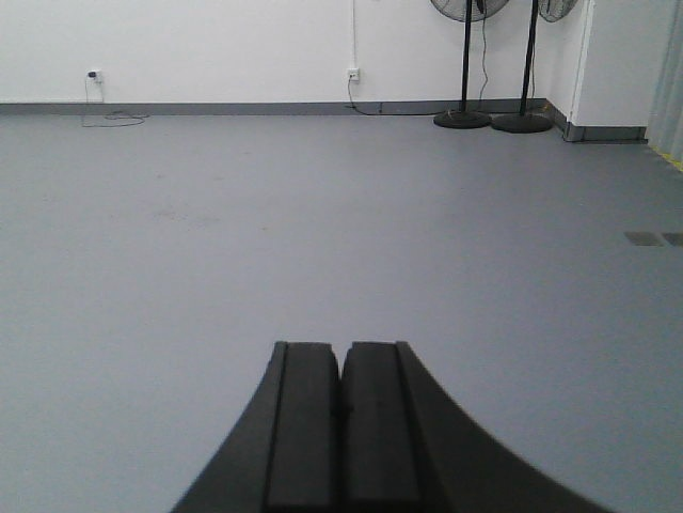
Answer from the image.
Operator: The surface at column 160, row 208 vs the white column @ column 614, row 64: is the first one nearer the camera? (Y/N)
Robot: Y
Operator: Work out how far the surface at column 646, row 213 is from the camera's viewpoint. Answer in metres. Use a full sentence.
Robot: Measured from the camera, the surface at column 646, row 213 is 2.333m away.
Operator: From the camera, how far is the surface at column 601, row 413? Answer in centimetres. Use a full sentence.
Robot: Seen from the camera, the surface at column 601, row 413 lies at a depth of 130.9cm.
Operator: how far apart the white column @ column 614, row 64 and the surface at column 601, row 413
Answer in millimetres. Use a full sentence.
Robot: The surface at column 601, row 413 lies at a distance from the white column @ column 614, row 64 of about 2484mm.
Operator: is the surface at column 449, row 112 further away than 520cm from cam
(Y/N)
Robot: N
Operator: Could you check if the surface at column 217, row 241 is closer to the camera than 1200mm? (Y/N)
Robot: N
